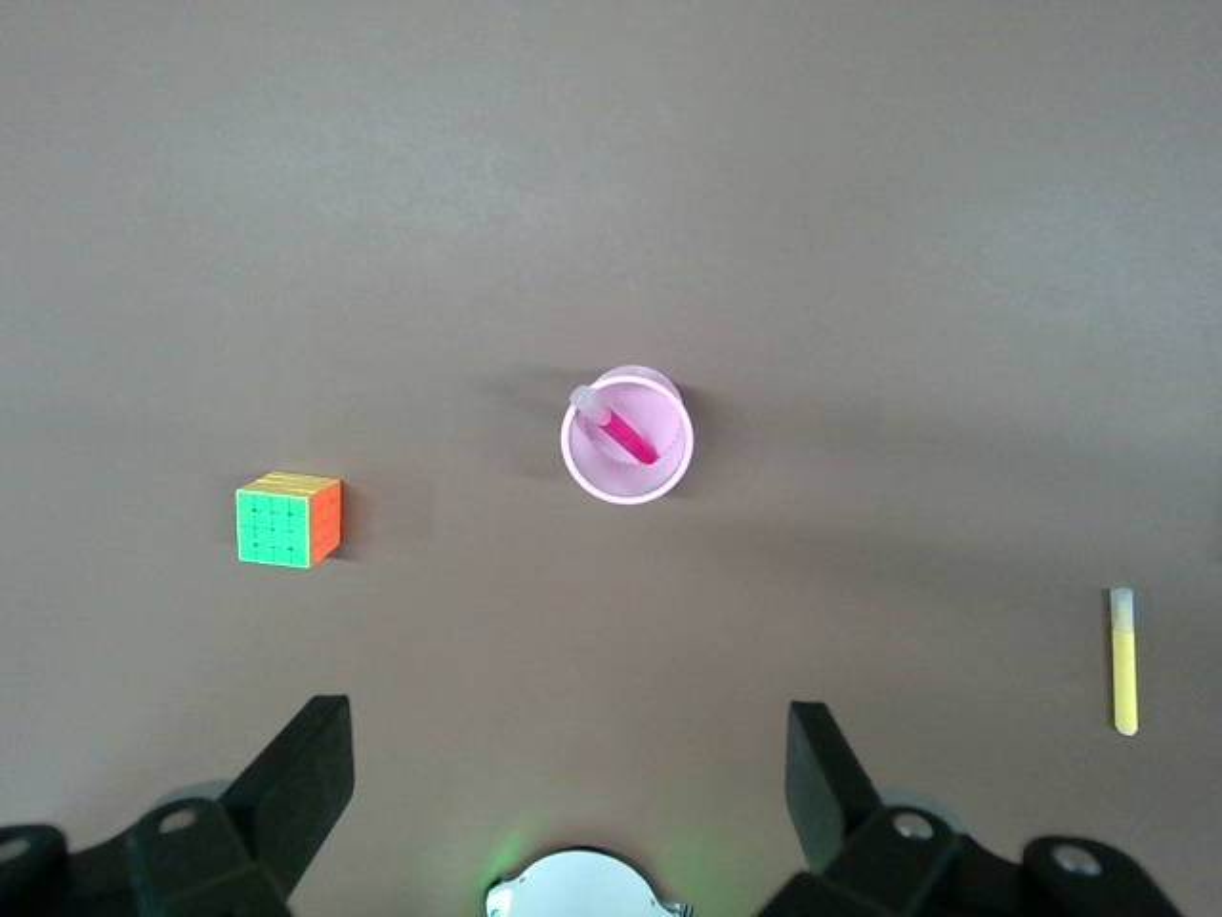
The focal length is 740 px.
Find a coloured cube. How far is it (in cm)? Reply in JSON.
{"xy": [291, 514], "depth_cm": 57.5}
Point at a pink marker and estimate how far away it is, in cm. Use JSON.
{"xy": [583, 400], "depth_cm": 48.9}
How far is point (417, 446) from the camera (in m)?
0.615
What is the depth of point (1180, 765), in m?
0.634
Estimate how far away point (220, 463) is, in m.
0.631
